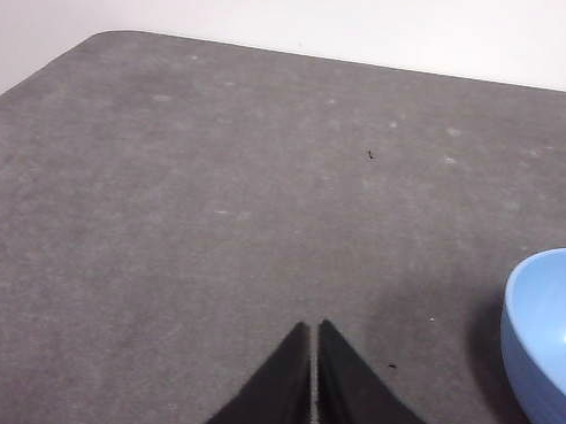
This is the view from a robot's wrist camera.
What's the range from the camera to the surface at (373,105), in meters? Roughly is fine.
0.58 m.
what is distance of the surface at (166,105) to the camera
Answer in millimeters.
517 mm.
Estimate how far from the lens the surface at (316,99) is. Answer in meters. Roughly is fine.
0.58 m.
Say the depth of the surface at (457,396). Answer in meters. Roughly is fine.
0.25 m.
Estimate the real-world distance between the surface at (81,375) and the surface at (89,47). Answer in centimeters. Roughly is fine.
49 cm.
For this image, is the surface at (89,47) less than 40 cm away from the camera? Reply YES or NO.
NO.
